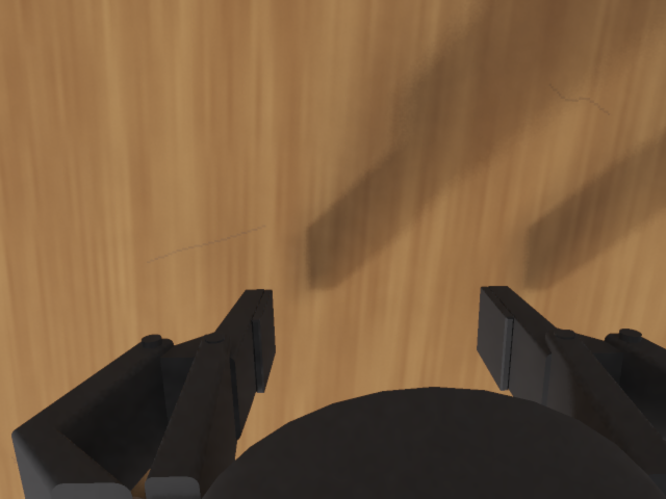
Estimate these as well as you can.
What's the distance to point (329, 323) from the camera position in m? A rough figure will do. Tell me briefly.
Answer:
Point (329, 323) is at a depth of 0.18 m.
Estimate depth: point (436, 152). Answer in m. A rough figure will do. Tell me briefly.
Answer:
The picture puts point (436, 152) at a depth of 0.16 m.
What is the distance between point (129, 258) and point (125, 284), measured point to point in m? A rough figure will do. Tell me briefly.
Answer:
Point (129, 258) and point (125, 284) are 0.01 m apart.
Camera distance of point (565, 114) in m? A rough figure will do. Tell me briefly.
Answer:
The distance between the lens and point (565, 114) is 0.16 m.
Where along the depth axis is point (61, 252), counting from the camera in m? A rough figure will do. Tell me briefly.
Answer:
Looking through the camera, point (61, 252) is about 0.17 m away.
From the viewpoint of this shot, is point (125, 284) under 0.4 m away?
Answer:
Yes
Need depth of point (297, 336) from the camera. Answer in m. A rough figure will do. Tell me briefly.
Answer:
Measured from the camera, point (297, 336) is 0.18 m away.
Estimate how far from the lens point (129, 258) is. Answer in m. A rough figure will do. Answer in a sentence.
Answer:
The distance from the camera to point (129, 258) comes out to 0.17 m.
